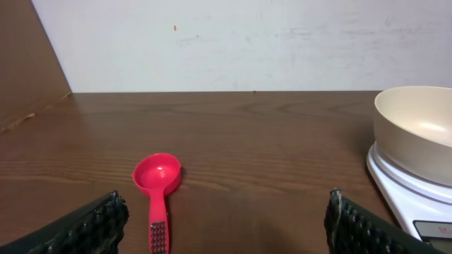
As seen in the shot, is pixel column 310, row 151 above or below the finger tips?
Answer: above
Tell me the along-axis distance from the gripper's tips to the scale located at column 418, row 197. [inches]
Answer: 5.1
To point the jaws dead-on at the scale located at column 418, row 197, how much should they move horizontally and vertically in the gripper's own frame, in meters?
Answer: right 0.222; down 0.118
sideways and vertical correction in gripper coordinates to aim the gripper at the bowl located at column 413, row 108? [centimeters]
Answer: right 27.9; down 5.2
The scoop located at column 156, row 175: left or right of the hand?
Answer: left
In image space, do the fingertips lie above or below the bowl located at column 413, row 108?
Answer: below
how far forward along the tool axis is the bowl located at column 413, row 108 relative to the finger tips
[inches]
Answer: 9.8
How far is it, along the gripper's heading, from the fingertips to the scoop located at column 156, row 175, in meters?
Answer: 0.204
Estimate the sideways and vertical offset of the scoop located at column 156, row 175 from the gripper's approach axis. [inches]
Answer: left 4.2; down 5.6
